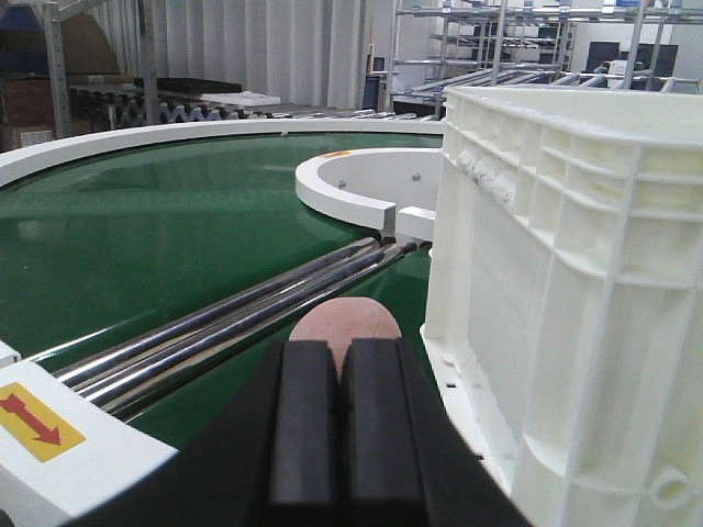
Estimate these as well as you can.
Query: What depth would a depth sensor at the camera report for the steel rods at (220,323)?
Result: 52.1 cm.
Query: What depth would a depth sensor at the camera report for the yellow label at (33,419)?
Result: 32.0 cm.
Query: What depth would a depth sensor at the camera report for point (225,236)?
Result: 74.3 cm.
